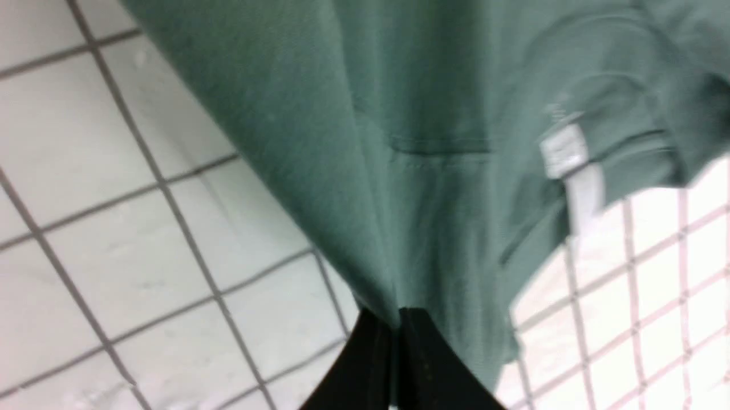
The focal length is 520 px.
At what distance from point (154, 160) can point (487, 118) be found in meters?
0.131

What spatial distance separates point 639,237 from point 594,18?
12.9 cm

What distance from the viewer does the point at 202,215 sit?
189mm

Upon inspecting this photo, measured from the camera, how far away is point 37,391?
18.4cm

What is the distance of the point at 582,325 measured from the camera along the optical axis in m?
0.290

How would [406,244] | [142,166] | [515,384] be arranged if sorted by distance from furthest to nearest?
[515,384], [406,244], [142,166]

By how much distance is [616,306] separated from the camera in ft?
0.976

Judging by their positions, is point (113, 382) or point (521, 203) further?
point (521, 203)

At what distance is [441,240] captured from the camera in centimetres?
22.7

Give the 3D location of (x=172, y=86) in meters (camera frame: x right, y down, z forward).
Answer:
(-0.067, -0.042, 0.172)

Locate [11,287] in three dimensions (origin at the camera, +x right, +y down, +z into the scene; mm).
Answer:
(-120, 24, 171)

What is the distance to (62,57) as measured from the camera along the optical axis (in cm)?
15.6

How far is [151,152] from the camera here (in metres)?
0.176

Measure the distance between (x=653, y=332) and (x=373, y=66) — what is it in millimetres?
249

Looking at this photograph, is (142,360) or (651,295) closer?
(142,360)

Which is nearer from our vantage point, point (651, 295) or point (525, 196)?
point (525, 196)

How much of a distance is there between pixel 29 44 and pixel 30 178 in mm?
41

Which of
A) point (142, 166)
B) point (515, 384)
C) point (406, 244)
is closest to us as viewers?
point (142, 166)

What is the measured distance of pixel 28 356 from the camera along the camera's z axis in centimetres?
18.0

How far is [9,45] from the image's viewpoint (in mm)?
150

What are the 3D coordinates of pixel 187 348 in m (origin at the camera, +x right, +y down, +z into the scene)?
(-0.073, 0.053, 0.203)
